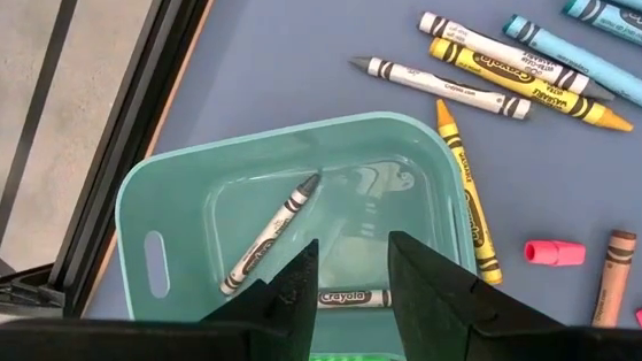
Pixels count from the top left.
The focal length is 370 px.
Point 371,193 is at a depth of 7.7 inches.
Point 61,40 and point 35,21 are 6.2 inches apart.
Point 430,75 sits 7.1 inches from the camera.
